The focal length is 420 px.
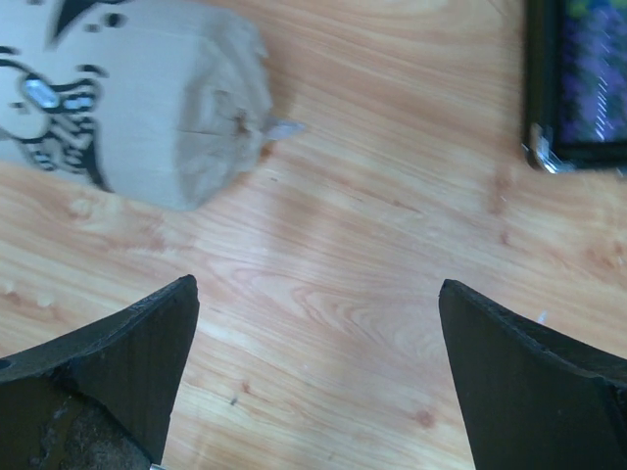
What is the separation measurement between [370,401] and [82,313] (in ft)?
0.70

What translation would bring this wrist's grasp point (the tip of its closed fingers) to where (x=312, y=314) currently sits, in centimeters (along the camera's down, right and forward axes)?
(3.7, -0.3, 14.5)

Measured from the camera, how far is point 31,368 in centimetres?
7.1

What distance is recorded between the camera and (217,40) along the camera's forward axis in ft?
0.59

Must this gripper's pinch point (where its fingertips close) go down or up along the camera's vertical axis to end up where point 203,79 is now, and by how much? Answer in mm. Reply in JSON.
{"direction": "up", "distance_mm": 85}

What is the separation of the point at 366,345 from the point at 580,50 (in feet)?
0.72

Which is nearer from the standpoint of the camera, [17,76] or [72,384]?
[72,384]

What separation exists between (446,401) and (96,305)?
258 mm

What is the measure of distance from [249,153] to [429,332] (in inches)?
6.80

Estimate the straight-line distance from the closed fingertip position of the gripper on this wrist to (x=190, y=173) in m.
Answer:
0.09

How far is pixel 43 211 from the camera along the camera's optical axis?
0.949 ft

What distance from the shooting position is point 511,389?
9.4cm

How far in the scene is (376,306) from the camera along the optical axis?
0.29 meters

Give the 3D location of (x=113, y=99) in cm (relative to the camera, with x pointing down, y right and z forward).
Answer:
(-5.6, -8.2, 17.5)

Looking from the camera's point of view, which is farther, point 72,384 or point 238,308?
point 238,308

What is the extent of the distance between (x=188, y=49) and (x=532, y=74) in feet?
0.63

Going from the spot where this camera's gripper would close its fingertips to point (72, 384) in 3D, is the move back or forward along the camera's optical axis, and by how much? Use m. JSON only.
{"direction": "back", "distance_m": 0.077}

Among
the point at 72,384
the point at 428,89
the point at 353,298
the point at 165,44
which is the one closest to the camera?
the point at 72,384

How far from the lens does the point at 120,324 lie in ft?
0.32

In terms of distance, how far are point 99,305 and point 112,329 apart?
0.23 m

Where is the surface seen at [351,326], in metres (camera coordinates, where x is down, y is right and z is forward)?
(0.064, 0.026, 0.294)

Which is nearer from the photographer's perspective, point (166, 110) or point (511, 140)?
point (166, 110)

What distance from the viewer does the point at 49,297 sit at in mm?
299

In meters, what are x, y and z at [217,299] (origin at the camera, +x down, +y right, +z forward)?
(0.045, -0.067, 0.295)

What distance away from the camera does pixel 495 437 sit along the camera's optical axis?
0.336 ft

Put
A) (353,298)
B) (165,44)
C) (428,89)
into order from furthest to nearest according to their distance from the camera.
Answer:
(353,298) > (428,89) > (165,44)

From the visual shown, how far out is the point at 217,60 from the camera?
18.2 centimetres
